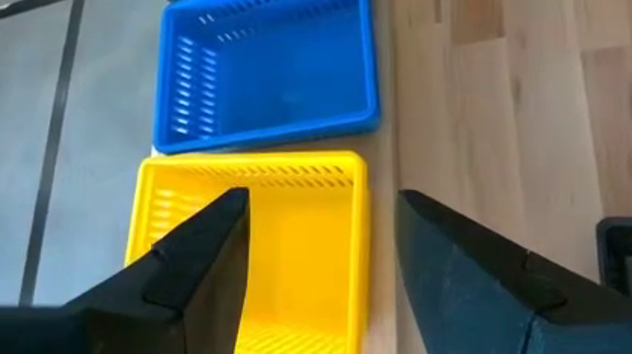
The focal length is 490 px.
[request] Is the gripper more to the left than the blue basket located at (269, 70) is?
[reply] No
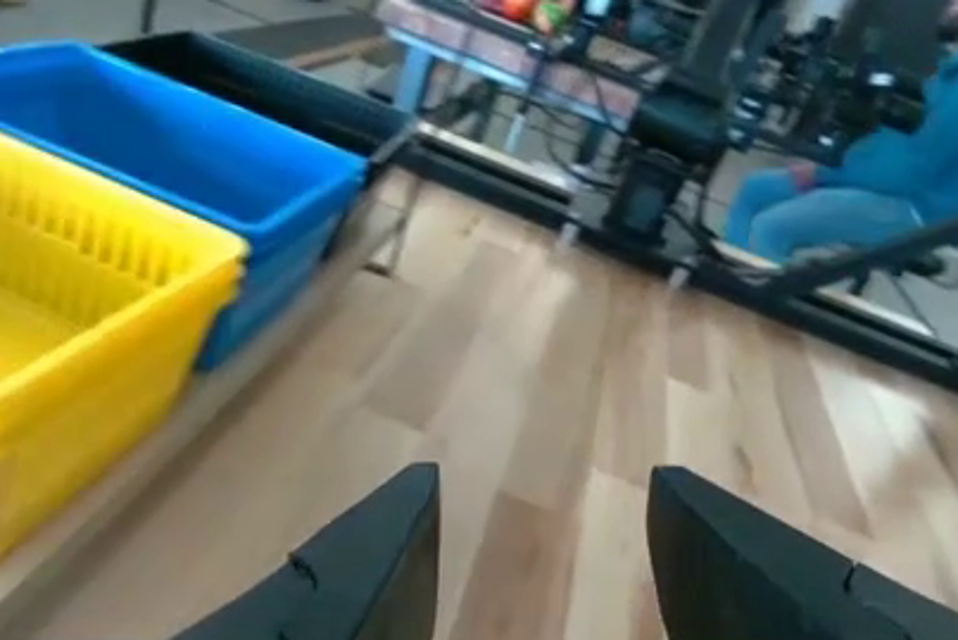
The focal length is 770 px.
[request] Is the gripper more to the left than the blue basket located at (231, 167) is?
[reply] No
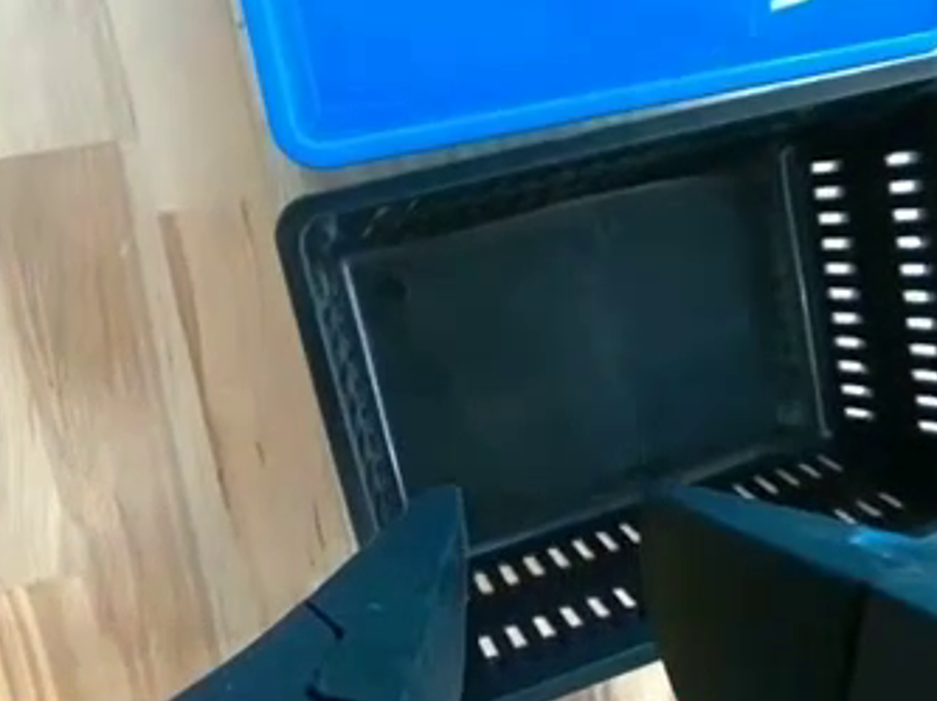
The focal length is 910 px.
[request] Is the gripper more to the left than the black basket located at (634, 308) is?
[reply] Yes
